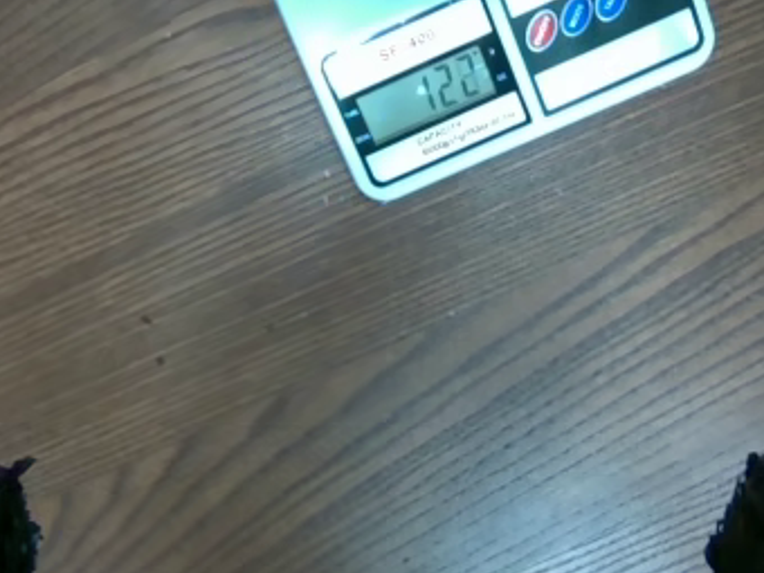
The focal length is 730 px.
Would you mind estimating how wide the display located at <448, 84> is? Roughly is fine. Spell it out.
Twenty-one millimetres
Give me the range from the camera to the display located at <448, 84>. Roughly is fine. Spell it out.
Two hundred eighty-eight millimetres
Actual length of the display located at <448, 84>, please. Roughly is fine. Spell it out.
Fifty-one millimetres
